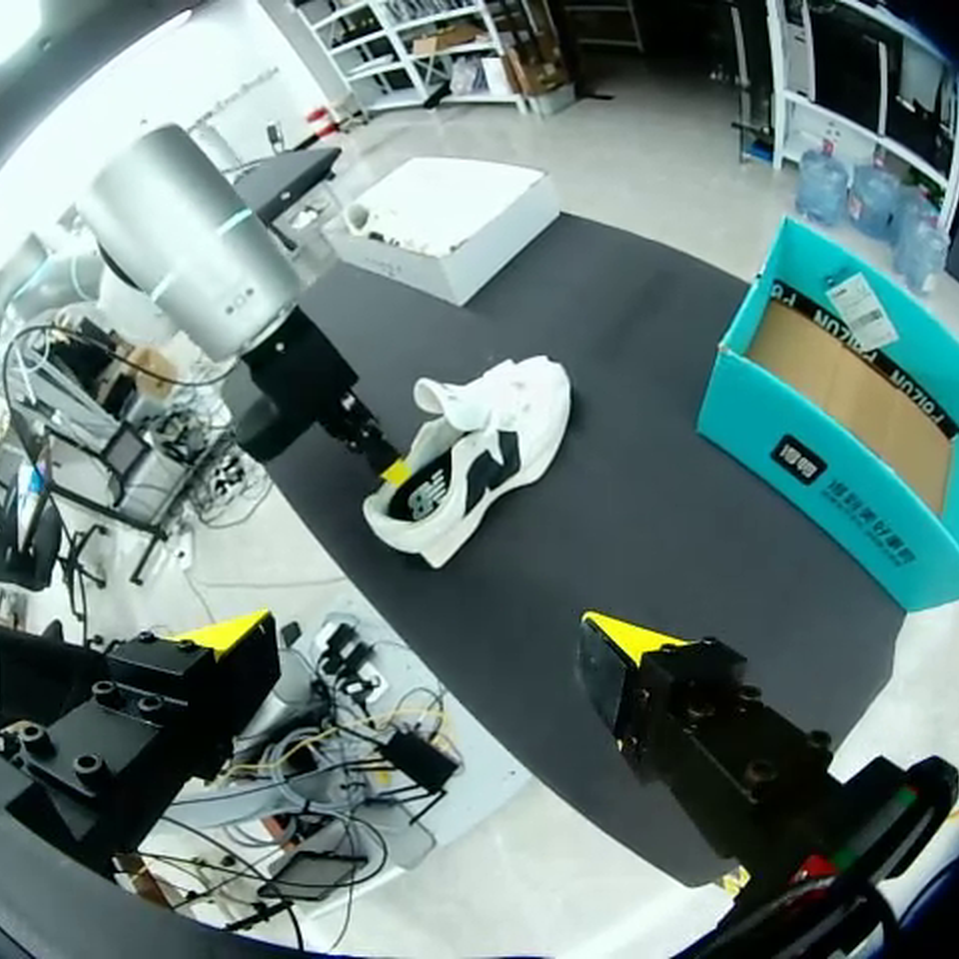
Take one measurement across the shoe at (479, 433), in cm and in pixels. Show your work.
Real size ≈ 24.2 cm
Edge pixels: (425, 561), (511, 361)
Size in pixels = √((511 − 425)² + (561 − 361)²) = 218 px
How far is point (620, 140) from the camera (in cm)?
193.9
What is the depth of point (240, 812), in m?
0.691
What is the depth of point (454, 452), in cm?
41.6
